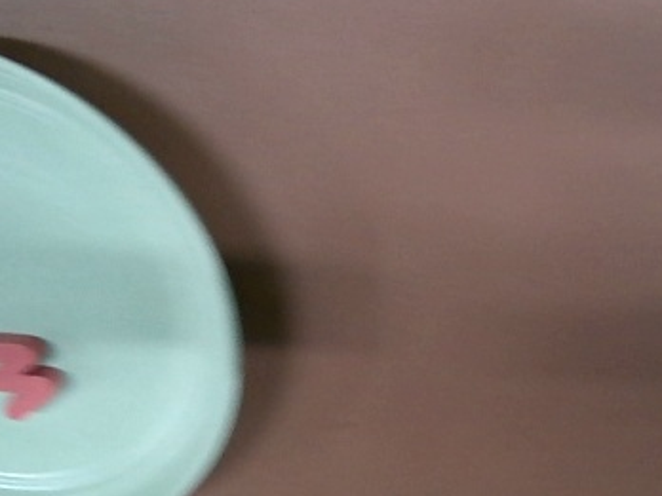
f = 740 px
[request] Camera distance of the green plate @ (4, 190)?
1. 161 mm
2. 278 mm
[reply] 2.
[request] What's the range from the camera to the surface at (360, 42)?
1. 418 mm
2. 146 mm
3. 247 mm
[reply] 3.
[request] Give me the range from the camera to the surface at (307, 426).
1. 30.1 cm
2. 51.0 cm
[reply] 1.
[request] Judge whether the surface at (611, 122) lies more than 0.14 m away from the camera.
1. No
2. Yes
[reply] 2.
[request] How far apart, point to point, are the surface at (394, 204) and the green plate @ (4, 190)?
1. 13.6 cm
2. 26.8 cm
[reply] 1.
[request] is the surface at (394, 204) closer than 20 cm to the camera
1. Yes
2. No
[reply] 2.
